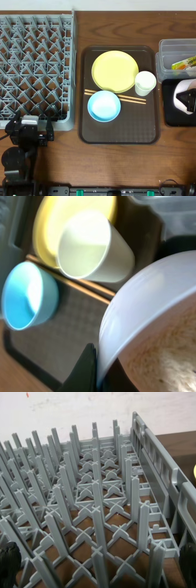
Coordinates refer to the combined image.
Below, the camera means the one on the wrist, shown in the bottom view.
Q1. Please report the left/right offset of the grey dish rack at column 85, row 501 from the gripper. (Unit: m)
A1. 0.023 to the left

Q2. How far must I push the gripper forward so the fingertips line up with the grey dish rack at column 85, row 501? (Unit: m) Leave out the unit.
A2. 0.211

